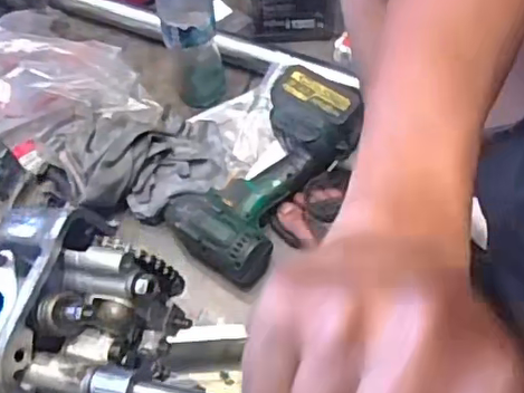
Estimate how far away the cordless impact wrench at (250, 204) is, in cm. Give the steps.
Edges: (333, 81), (201, 264)
True span across the view ≈ 25.3 cm
Apparent span = √((333 − 201)² + (264 − 81)²) = 226 px
Focal length ≈ 640 px
Distance = focal length × true span ÷ apparent span = 640 × 25.3 ÷ 226 = 71.6 cm
